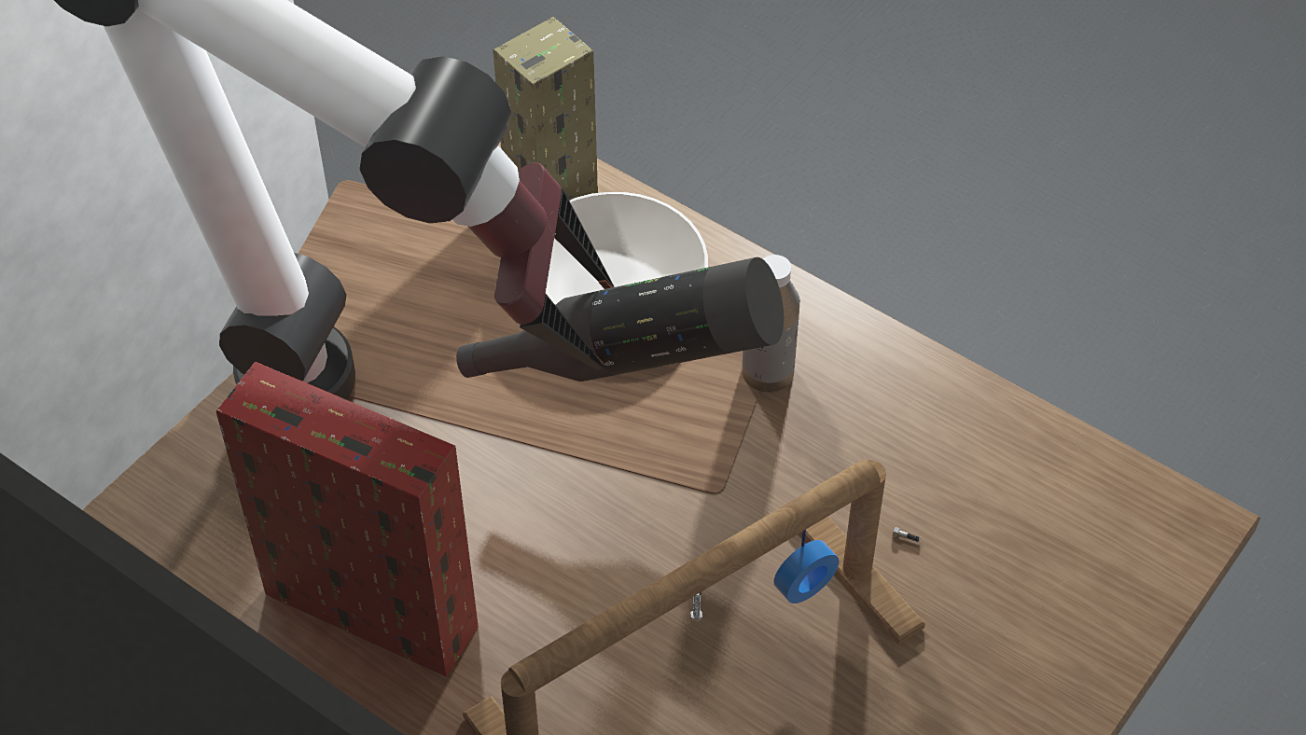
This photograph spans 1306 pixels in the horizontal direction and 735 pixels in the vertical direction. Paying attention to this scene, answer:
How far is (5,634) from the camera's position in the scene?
171.2cm

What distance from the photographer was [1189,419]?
10.078 feet

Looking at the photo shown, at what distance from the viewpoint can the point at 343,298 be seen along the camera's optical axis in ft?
6.590

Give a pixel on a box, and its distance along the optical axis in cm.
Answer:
(550, 104), 207.0 cm

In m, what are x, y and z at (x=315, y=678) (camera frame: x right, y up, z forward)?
(-0.217, -0.200, 1.353)

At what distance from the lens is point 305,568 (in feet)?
6.029

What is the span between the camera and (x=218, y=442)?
6.647 ft

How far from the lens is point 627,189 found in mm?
2232

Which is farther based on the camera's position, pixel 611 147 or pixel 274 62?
pixel 611 147

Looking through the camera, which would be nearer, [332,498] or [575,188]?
[332,498]

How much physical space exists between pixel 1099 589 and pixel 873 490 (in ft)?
0.883

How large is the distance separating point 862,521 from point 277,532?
1.667ft

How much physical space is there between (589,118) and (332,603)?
574 mm

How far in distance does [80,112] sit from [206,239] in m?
0.441

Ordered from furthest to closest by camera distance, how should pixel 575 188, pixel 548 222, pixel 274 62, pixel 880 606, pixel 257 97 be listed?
1. pixel 257 97
2. pixel 575 188
3. pixel 880 606
4. pixel 548 222
5. pixel 274 62

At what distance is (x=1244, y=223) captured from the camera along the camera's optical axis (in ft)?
10.864

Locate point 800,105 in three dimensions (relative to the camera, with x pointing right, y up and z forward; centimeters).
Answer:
(24.5, 43.3, 347.4)

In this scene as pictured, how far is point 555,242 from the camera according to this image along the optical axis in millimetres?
2158
